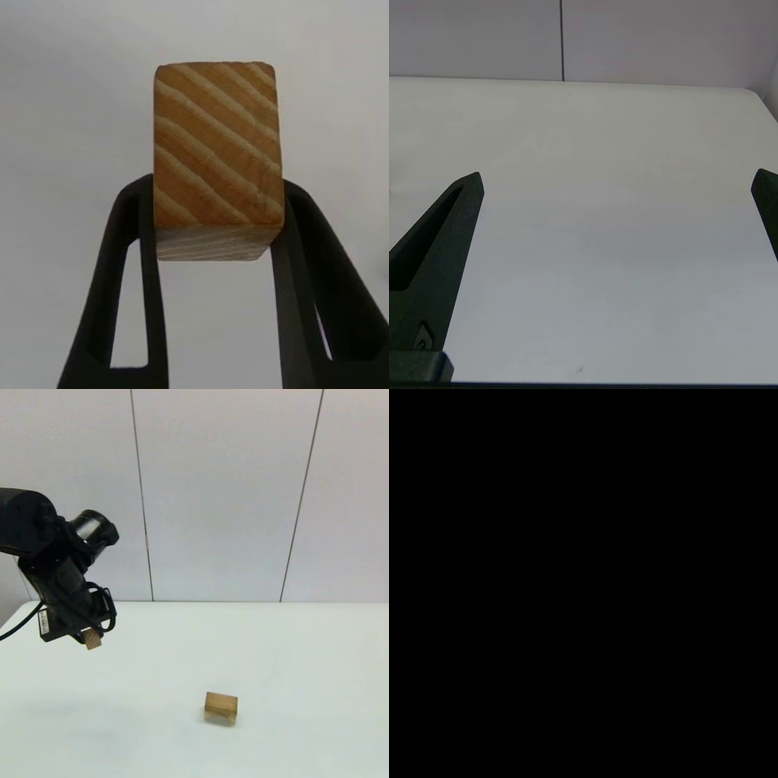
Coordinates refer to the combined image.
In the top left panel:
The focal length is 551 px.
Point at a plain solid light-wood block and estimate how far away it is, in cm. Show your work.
Position in the image: (216, 152)
Edge pixels: (154, 161), (281, 161)
Apparent size = 281 - 154 = 127 px
Physical size ≈ 2.5 cm
Distance from the camera = focal length × physical size / apparent size = 551 × 2.5 / 127 = 10.8 cm
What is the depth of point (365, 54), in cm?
28.9
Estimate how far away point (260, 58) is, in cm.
28.3
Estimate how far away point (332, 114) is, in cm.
30.0
